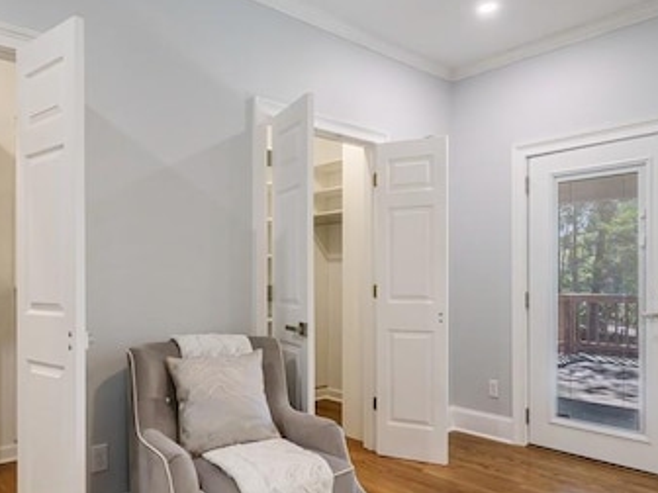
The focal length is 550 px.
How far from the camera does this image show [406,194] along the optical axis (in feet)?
12.2

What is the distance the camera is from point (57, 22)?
2440mm

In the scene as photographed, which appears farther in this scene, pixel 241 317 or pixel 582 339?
pixel 582 339

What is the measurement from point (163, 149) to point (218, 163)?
1.06 feet

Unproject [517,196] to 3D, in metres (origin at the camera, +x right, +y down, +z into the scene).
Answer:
(1.35, -0.35, 4.02)

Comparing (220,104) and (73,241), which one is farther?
(220,104)

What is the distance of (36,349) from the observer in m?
2.06

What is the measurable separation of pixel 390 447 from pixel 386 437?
7 centimetres

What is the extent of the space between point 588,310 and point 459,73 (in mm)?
2040

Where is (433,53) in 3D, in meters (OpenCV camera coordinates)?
(0.76, -1.41, 4.13)

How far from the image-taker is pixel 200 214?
2869mm

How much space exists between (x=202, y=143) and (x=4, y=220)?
1644 millimetres

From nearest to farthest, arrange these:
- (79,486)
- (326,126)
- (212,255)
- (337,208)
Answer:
(79,486)
(212,255)
(326,126)
(337,208)

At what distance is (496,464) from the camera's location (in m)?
3.51

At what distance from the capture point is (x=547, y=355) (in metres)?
3.86

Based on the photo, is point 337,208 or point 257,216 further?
point 337,208

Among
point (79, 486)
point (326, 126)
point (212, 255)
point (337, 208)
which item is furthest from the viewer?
point (337, 208)

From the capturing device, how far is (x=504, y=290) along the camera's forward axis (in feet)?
13.2

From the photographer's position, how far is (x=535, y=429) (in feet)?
12.7

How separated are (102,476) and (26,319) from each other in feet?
2.86

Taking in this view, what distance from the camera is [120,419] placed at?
2.53 metres

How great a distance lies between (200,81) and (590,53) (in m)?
2.57

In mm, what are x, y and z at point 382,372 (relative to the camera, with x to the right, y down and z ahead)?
(357, 866, 3696)
